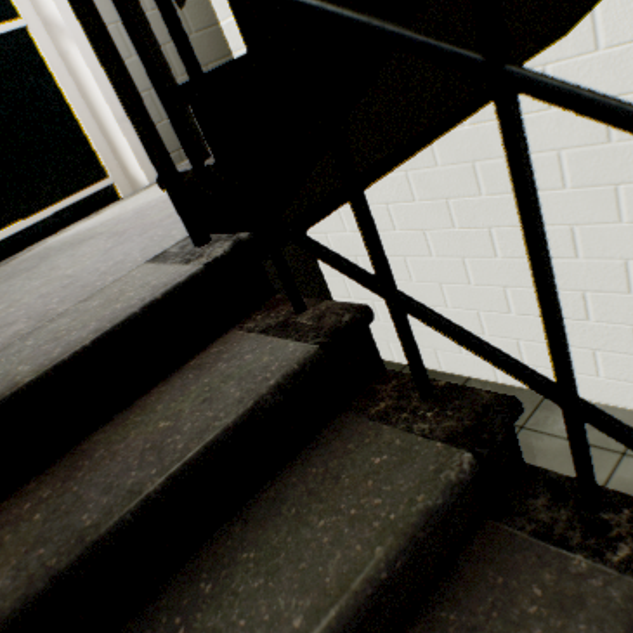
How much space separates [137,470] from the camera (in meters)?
0.95

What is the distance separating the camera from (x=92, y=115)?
2954 mm

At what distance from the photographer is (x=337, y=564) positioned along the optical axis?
843mm

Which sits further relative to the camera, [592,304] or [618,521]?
[592,304]

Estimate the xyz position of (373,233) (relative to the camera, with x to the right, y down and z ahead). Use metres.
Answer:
(0.10, -0.14, 0.96)

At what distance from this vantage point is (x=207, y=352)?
4.16 feet

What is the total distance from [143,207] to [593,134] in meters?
1.83

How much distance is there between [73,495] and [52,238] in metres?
1.98

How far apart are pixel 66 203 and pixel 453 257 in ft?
6.77

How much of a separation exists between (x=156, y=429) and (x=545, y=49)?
179 centimetres

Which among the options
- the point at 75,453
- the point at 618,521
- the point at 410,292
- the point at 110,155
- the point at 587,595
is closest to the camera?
the point at 587,595

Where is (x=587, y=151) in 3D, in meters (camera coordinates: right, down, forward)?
(1.06, -0.64, 2.21)

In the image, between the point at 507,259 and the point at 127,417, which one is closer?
the point at 127,417

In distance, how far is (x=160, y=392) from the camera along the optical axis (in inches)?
46.4

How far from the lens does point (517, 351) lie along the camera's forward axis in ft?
10.00

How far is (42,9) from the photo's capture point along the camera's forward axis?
2.71 meters

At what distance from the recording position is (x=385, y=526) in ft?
2.86

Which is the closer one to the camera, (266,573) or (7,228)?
(266,573)

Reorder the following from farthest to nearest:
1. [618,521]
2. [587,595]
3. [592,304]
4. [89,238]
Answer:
[592,304], [89,238], [618,521], [587,595]

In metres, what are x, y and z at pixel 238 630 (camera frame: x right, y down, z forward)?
(-0.12, 0.47, 0.80)

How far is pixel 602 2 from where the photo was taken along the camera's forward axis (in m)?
1.91

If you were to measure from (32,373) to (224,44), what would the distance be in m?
2.77

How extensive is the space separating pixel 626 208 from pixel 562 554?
1.75 m
